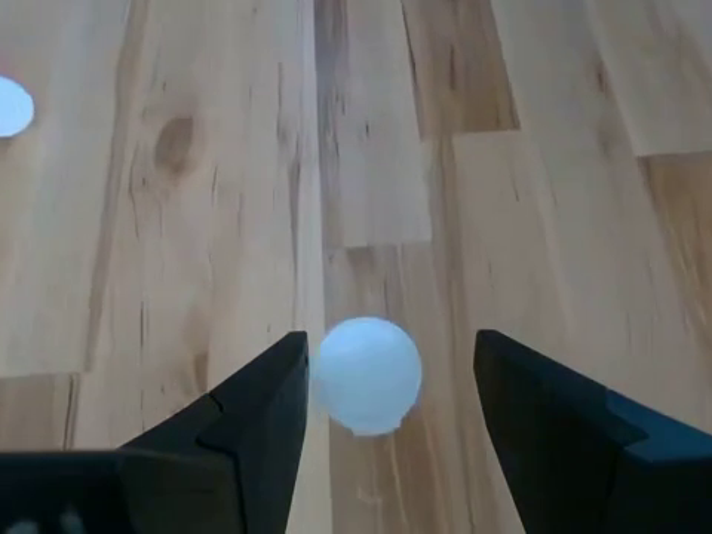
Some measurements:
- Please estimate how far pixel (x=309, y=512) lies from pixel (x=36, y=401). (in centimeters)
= 10.8
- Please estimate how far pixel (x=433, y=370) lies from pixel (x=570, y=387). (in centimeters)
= 9.6
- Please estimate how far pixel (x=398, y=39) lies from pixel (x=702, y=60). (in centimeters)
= 13.7
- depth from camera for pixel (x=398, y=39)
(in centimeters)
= 23.0
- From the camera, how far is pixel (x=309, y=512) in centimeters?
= 15.6
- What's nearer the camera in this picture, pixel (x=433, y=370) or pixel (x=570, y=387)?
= pixel (x=570, y=387)
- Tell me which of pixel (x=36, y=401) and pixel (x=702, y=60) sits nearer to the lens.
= pixel (x=36, y=401)
